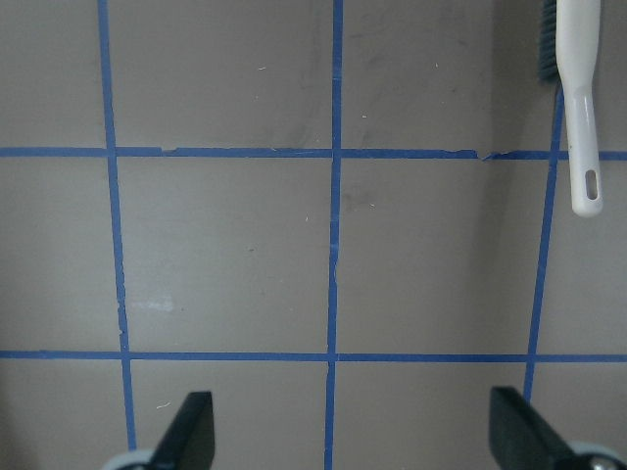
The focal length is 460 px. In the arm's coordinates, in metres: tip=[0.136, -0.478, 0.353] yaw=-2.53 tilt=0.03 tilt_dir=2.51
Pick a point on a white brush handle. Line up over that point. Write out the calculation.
White brush handle: at (578, 15)
Where the gripper would land: (326, 247)
Error right in the image: about 0.234 m
Error up in the image: about 0.221 m
Image right, in the arm's axes = (cos(yaw), sin(yaw)) = (cos(-2.53), sin(-2.53)) = (-0.819, -0.574)
Image up, in the arm's axes = (-sin(yaw), cos(yaw)) = (0.574, -0.819)
Move = error right * image right + error up * image up = 0.234 * (-0.819, -0.574) + 0.221 * (0.574, -0.819) = (-0.065, -0.315) m
New position = tip + move = (0.136, -0.478) + (-0.065, -0.315) = (0.071, -0.793) m
Length of the move = sqrt((-0.065)^2 + (-0.315)^2) = 0.322 m
Already lined up (within 0.02 m)? 0.322 >= 0.02, so no
